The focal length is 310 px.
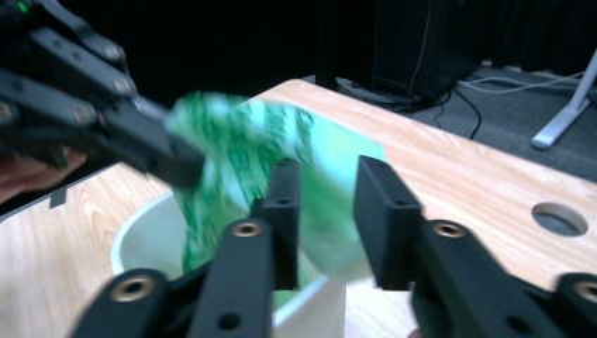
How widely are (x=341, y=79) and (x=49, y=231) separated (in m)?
1.638

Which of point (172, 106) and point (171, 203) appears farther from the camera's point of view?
point (172, 106)

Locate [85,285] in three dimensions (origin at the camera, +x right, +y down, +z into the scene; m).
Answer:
(-0.245, 0.135, 0.350)

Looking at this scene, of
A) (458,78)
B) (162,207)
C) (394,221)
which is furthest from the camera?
(458,78)

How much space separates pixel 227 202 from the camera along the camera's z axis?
0.399 feet

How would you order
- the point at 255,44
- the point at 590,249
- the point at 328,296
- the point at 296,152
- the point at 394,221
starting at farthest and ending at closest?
1. the point at 255,44
2. the point at 590,249
3. the point at 328,296
4. the point at 296,152
5. the point at 394,221

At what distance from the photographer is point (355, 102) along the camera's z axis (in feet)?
1.970

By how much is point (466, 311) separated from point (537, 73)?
2291 mm

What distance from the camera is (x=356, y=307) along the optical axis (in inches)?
11.53

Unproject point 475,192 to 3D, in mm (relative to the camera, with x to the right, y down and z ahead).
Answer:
(224, 30, 385)

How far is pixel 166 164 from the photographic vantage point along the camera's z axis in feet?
0.377

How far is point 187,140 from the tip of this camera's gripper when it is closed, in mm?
55

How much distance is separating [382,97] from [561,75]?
99.8 cm

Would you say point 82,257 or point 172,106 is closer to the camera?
point 82,257

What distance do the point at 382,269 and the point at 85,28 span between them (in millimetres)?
161

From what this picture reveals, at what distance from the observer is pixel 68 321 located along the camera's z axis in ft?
1.040

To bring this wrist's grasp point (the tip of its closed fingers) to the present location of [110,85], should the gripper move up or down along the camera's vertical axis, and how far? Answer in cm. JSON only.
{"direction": "up", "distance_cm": 4.2}

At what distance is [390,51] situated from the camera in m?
1.570

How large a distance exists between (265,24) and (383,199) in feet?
4.984

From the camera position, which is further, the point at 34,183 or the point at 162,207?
the point at 162,207

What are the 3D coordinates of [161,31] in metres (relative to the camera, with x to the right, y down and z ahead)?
(-0.506, -0.506, 1.125)

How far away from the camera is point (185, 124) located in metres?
0.119

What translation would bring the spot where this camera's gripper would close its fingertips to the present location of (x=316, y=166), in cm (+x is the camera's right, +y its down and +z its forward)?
(-0.2, -0.7, 1.0)

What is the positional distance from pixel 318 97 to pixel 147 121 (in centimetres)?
53.5

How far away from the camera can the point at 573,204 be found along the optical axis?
0.352 m

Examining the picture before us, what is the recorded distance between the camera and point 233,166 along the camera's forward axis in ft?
0.401

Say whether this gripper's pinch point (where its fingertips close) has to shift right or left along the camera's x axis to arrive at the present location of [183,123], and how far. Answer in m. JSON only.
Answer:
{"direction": "left", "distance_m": 0.053}
